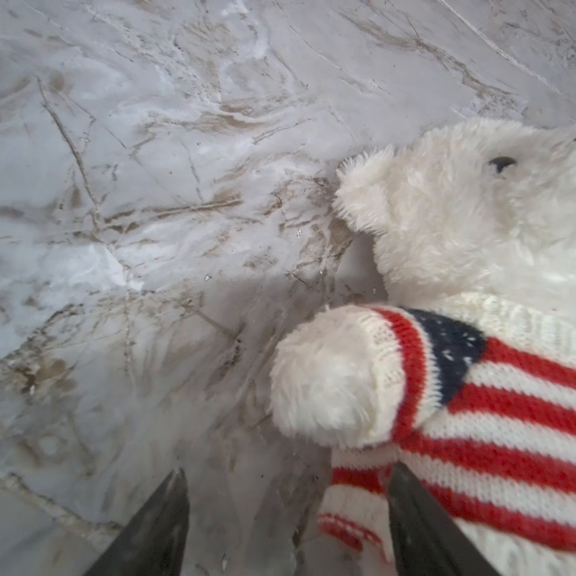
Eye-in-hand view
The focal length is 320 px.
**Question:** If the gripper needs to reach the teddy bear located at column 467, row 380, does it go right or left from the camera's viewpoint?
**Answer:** Right.

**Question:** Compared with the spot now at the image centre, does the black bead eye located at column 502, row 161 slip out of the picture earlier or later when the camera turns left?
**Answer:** Earlier.

